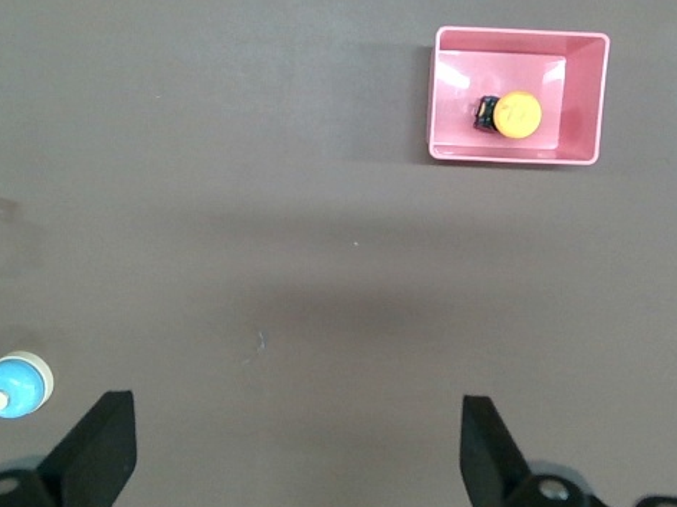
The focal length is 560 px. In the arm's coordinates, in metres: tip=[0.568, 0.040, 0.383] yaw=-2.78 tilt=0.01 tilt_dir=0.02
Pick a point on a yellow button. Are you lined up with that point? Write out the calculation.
Yellow button: at (516, 112)
Spot straight below the gripper: (329, 224)
Error right in the image ≈ 0.156 m
Error up in the image ≈ 0.100 m
Image right, in the arm's axes = (cos(yaw), sin(yaw)) = (cos(-2.78), sin(-2.78)) = (-0.935, -0.354)
Image up, in the arm's axes = (-sin(yaw), cos(yaw)) = (0.354, -0.935)
Move = error right × image right + error up × image up = 0.156 × (-0.935, -0.354) + 0.100 × (0.354, -0.935) = (-0.110, -0.149) m
Target = tip + move = (0.568, 0.040) + (-0.110, -0.149) = (0.458, -0.109) m
Distance to move = √((-0.110)² + (-0.149)²) = 0.185 m
Lined up (within 0.02 m)? 0.185 ≥ 0.02, so no
